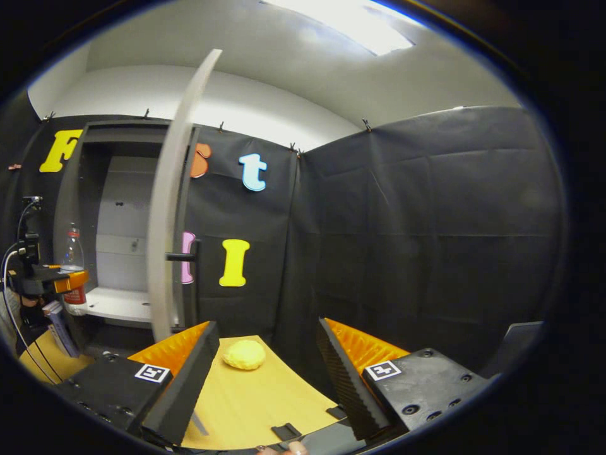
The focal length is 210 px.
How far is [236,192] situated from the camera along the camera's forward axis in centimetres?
107.7

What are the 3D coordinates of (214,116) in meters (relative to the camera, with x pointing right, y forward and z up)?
(-0.586, 1.148, 0.916)

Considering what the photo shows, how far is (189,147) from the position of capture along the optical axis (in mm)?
411

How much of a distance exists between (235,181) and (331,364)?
1.13 m

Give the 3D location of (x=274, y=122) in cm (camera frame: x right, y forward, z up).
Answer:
(-20.2, 152.7, 103.4)

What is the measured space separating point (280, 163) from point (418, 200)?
902 mm

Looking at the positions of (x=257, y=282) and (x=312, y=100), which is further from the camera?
(x=312, y=100)

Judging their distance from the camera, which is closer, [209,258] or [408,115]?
[209,258]

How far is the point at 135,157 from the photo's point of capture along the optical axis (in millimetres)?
552

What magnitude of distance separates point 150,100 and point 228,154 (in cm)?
95.6

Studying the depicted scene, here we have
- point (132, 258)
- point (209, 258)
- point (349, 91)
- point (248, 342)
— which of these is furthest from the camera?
point (349, 91)

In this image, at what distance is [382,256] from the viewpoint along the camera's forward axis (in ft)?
2.66

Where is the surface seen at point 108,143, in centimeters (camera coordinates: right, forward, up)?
(-53.2, 32.4, 28.6)

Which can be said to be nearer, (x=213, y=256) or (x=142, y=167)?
(x=142, y=167)

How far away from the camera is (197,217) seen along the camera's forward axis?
925mm

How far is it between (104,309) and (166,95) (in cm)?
170.4

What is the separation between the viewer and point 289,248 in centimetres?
123.9

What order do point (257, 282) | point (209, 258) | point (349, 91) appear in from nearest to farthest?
point (209, 258)
point (257, 282)
point (349, 91)

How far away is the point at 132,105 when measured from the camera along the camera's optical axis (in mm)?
815

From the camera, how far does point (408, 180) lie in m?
0.76

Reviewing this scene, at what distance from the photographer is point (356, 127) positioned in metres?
2.43

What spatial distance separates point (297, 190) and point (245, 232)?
46.1cm

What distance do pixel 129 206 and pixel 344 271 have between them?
982 millimetres
